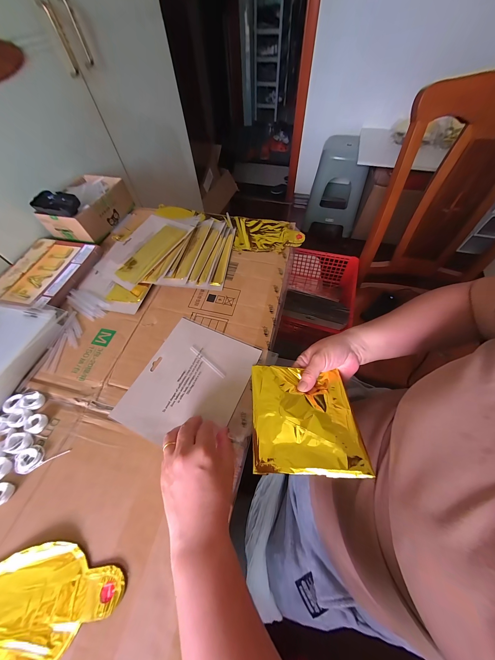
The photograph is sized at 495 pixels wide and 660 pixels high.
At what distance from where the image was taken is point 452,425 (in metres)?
0.178

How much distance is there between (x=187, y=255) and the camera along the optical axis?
46.4cm

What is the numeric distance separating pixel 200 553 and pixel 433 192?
38.94 inches

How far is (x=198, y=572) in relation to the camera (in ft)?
0.591

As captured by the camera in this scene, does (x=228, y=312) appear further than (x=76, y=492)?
Yes

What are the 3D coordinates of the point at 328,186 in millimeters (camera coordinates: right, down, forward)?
(712, -1255, 1892)

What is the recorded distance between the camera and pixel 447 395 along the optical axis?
0.191m

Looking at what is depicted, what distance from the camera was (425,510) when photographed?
0.545 feet

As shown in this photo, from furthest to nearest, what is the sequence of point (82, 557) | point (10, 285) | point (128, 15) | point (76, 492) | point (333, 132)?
point (333, 132) → point (128, 15) → point (10, 285) → point (76, 492) → point (82, 557)

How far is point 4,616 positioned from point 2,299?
0.478 meters

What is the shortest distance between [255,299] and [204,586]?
0.374 meters

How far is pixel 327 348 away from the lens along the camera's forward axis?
322mm

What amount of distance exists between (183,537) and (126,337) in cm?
30.7

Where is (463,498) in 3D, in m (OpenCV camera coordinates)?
(0.152, 0.119, 0.152)

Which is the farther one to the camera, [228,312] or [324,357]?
[228,312]

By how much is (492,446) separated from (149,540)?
1.135 feet

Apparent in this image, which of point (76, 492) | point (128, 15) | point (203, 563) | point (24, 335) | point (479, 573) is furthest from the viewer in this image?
point (128, 15)

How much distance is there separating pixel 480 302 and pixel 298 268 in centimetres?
72.3

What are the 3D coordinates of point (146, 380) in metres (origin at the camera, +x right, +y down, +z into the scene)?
(-0.164, 0.082, 0.351)

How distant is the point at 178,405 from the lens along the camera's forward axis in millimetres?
329

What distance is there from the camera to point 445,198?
0.674 meters

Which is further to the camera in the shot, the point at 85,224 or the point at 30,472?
the point at 85,224

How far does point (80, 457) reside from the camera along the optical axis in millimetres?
296
